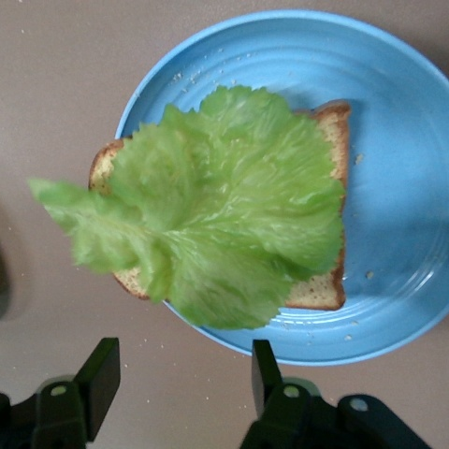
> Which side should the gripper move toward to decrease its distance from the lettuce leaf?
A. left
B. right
B
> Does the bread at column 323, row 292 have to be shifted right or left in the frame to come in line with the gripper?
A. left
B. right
A
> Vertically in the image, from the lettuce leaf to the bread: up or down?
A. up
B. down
B
